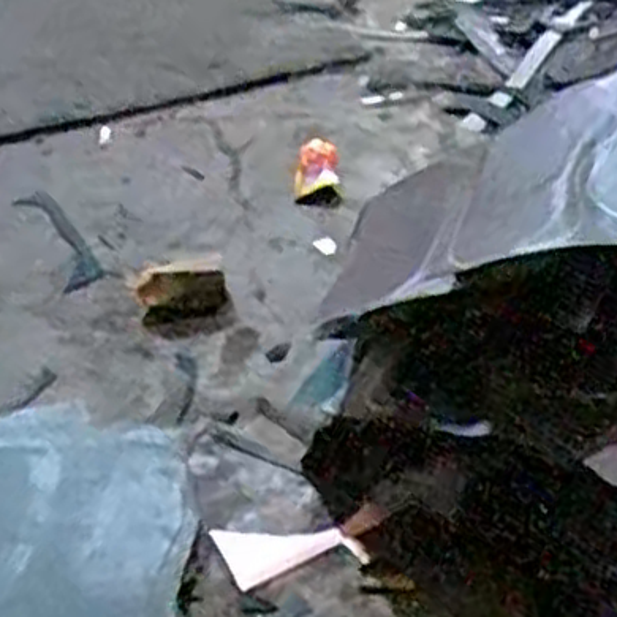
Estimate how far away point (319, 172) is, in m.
1.130
